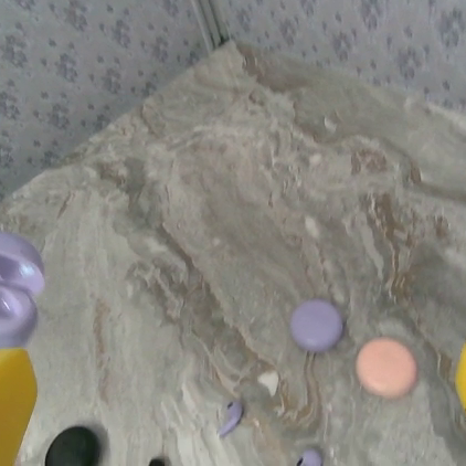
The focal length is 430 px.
> Swiping on a touchscreen showing this image from the lilac disc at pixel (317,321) straight over to the lilac earbud at pixel (235,411), would the swipe go right or left?
[a] right
[b] left
b
> Imagine wiping the image blank with a sideways stroke beginning at the right border. Does the lilac disc vanish ahead of the centre point?
[a] no
[b] yes
b
> Using the usual image convention with the origin at the top-left corner, which has a smaller row index: the lilac earbud at pixel (235,411) or the lilac disc?
[a] the lilac disc
[b] the lilac earbud
a
> Ranking the objects by how close they appear to the image's bottom edge, closest first, does the lilac disc rank above the lilac earbud at pixel (235,411)?
[a] no
[b] yes
a
